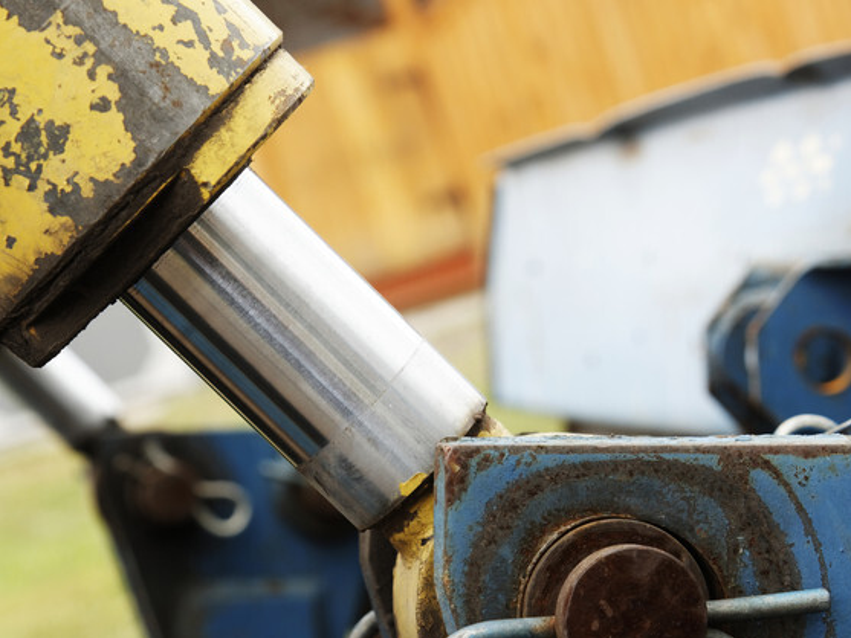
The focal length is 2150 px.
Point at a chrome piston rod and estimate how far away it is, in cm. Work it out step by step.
Position in the image: (306, 350)
Opposite edges: (187, 232), (428, 472)
Span in pixels = sqrt((428 - 187)^2 + (472 - 232)^2) = 340 px
Actual span ≈ 10.5 cm
Distance from the camera = focal length * actual span / span in pixels = 2150 * 10.5 / 340 = 66.4 cm
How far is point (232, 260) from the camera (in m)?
0.66
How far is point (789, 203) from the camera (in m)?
1.22
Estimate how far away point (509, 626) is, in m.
0.62
